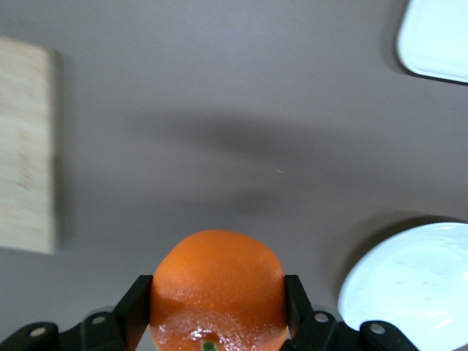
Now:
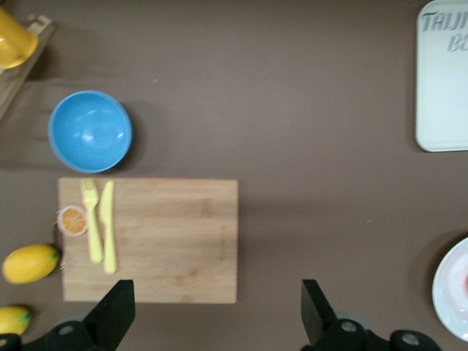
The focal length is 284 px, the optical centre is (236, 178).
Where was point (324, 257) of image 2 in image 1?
[198, 212]
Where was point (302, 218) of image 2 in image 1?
[170, 145]
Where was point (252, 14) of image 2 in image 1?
out of view
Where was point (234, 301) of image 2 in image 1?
[50, 252]
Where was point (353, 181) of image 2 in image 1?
[268, 100]
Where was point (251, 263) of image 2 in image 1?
[81, 201]
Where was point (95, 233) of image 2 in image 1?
out of view
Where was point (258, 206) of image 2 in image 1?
[94, 110]
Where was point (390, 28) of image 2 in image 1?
out of view
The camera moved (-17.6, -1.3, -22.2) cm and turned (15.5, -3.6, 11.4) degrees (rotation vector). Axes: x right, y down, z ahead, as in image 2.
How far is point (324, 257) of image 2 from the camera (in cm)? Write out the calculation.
In image 1: (198, 212)
Lens distortion: small
Corrected for the turn = (198, 212) rotated by (-15.5, 3.6, -11.4) degrees = (230, 299)
Shift in x = 230 - 324 = -94 px
Pixels from centre = 230 - 236 = -6 px
Depth = (focal length * move right - pixels from centre * move ahead) / shift = (284 * (-17.6) - (-6) * (-22.2)) / (-94) = (-4998.4 - 133.2) / (-94) = -5131.6 / (-94) = 54.6 cm
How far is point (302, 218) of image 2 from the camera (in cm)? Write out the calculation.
In image 1: (170, 145)
Lens distortion: small
Corrected for the turn = (170, 145) rotated by (-15.5, 3.6, -11.4) degrees = (190, 234)
Shift in x = 190 - 302 = -112 px
Pixels from centre = 190 - 236 = -46 px
Depth = (focal length * move right - pixels from centre * move ahead) / shift = (284 * (-17.6) - (-46) * (-22.2)) / (-112) = (-4998.4 - 1021.2) / (-112) = -6019.6 / (-112) = 53.7 cm
